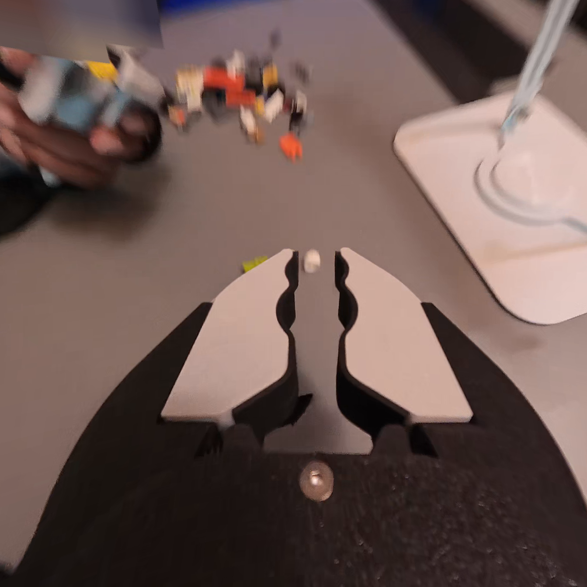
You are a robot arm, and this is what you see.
distance from the surface at column 361, row 23 to the surface at column 408, row 266 = 38.2 centimeters.
distance from the surface at column 63, row 246 to the surface at column 530, row 196 = 40.7 centimeters.
distance from the surface at column 503, row 131 to the surface at column 207, row 51 = 38.4 centimeters.
distance camera to the surface at column 503, row 131 = 26.1 centimeters.
the surface at column 330, row 320 camera range = 22.2 centimeters.
depth to the surface at column 530, row 196 = 22.5 centimeters.
sensor-to-surface at column 361, row 23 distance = 37.7 centimeters.
the surface at column 63, row 246 depth from viewpoint = 28.2 centimeters.
